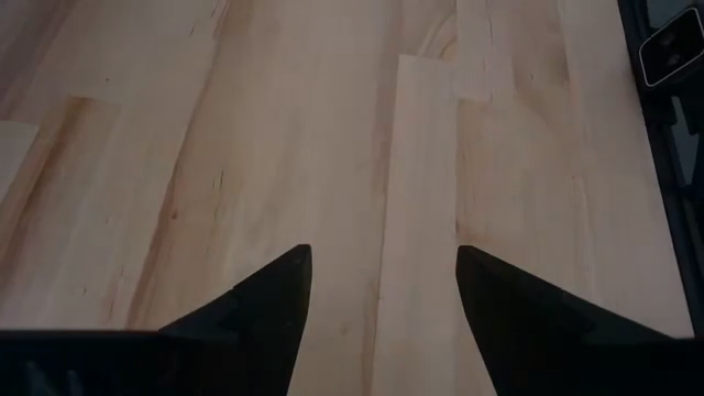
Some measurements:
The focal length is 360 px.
Depth comparison of the surface at (75, 100) and the surface at (560, 342): the farther is the surface at (75, 100).
The camera is separated from the surface at (343, 305) by 20.5 cm.
Between the surface at (370, 361) and the surface at (198, 85), the greater distance from the camera belongs to the surface at (198, 85).
